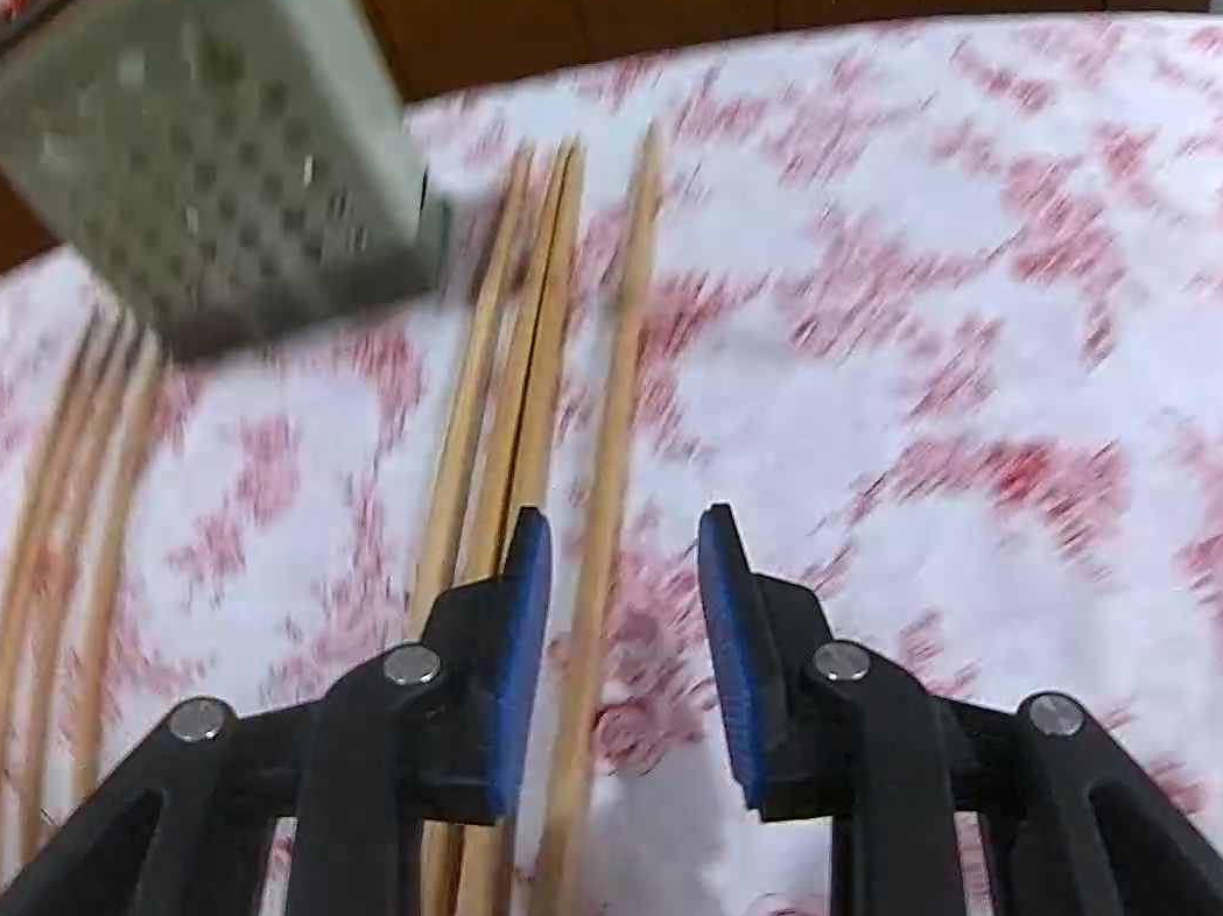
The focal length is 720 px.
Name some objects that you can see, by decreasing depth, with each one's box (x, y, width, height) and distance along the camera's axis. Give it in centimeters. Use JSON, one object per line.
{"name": "wooden chopstick", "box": [72, 333, 94, 471], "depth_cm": 22.8}
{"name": "wooden chopstick", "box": [19, 316, 122, 549], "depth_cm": 19.4}
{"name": "wooden chopstick", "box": [408, 146, 122, 491], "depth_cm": 17.3}

